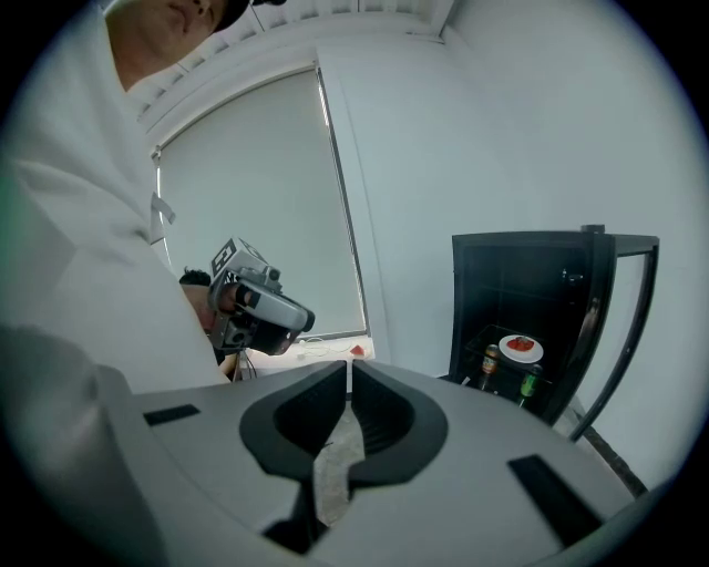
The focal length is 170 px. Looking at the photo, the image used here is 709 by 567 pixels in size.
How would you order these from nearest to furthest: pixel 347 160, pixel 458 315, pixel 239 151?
pixel 458 315
pixel 347 160
pixel 239 151

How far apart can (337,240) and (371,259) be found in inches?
11.29

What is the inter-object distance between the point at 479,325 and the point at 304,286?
3.260 feet

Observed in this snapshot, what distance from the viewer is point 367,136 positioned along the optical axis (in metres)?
0.721

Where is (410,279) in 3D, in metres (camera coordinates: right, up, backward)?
(0.302, 0.010, -0.881)

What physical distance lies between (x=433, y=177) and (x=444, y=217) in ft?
0.728

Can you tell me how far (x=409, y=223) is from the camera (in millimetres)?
817

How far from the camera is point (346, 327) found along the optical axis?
3.785ft

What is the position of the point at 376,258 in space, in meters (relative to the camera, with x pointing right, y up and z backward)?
(0.112, 0.120, -0.862)

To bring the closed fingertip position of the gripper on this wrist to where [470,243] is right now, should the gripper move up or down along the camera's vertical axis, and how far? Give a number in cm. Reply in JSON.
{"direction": "up", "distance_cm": 16.3}

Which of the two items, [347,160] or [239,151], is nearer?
[347,160]

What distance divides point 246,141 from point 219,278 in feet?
4.526

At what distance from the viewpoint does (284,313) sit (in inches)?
6.56

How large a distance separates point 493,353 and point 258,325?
0.807 m

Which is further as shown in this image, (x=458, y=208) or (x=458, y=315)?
(x=458, y=208)

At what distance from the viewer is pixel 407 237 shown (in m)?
0.834

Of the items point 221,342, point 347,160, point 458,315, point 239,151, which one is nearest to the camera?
point 221,342

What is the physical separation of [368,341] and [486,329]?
0.693m

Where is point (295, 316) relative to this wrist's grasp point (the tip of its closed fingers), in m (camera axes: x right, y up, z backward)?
(-0.054, 0.017, -0.059)

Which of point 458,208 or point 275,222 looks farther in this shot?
point 275,222

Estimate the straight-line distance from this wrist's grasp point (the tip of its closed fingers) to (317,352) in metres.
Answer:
1.100

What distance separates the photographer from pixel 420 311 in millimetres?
920

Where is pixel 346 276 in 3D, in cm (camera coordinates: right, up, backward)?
(-5.4, 3.4, -106.7)

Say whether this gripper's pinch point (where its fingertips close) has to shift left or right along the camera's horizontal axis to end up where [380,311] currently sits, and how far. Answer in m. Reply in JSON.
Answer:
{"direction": "right", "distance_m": 0.152}

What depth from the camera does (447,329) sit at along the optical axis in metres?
0.946

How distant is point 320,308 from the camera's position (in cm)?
113.1

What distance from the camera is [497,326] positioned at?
23.75 inches
